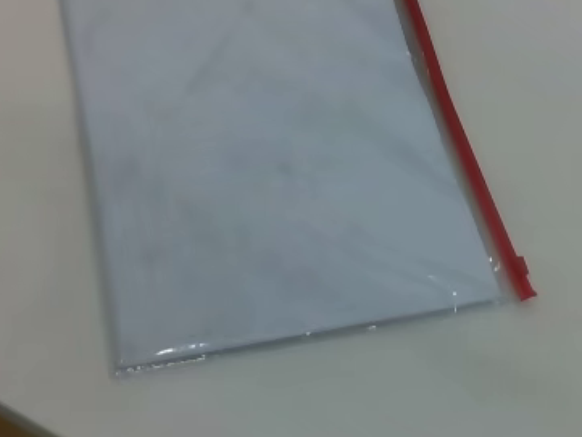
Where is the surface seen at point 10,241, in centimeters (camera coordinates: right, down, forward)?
(-15.9, 1.4, 57.9)

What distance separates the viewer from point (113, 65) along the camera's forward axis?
26.10 inches

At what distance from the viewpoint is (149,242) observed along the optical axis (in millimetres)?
578

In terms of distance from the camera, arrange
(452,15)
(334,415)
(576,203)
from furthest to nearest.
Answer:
(452,15), (576,203), (334,415)

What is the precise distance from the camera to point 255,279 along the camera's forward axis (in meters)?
0.563

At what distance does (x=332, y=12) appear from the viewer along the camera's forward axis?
69.6cm

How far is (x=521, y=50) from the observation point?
26.66 inches

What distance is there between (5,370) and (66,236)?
0.089 meters

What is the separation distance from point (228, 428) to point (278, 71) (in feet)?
0.845

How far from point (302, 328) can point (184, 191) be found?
0.119 m

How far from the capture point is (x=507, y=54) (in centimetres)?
67.5

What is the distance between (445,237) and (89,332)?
21.2 cm

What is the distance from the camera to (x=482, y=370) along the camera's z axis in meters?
0.529

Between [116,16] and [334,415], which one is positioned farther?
[116,16]

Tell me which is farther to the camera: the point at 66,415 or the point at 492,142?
the point at 492,142

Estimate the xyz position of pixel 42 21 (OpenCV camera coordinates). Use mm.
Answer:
(-164, -130, 686)

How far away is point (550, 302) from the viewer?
21.87 inches

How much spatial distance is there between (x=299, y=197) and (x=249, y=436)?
0.521 feet

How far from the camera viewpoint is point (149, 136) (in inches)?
24.68

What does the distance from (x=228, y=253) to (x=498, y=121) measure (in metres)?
0.202

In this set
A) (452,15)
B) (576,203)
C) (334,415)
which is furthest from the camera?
(452,15)

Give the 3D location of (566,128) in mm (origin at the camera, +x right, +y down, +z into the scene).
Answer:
(180, -59, 635)

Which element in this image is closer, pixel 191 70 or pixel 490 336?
pixel 490 336
